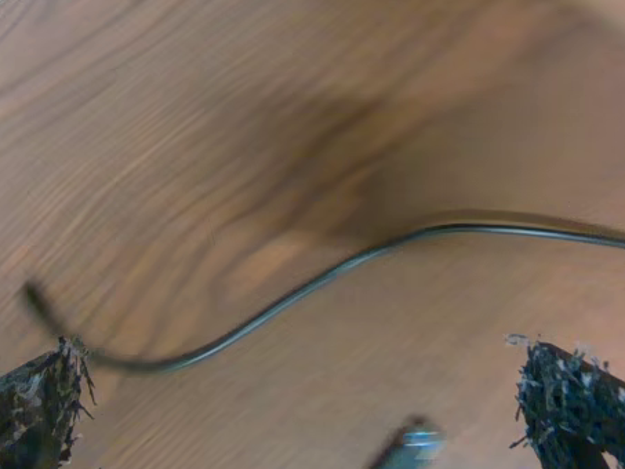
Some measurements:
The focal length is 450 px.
1. Depth estimate for the spot at pixel (197, 451), please. (in m)
The spot at pixel (197, 451) sits about 0.240 m away.
2. Depth to the spot at pixel (491, 378), please. (in m)
I'd say 0.227 m.
3. Which one is more distant from the lens: the spot at pixel (494, 265) or the spot at pixel (26, 65)?
Probably the spot at pixel (26, 65).
4. distance from camera to the spot at pixel (25, 51) (m)?
0.342 m, roughly.
5. Compute the norm of the vector from the spot at pixel (491, 378) to the spot at pixel (512, 28). (in m)
approx 0.207 m
6. How far is the spot at pixel (156, 327) from where the picture was taken (m)?
It's roughly 0.262 m from the lens.
7. In this photo, does the spot at pixel (512, 28) lie less than 0.1 m from the point the shot was taken from? Answer yes or no.
No
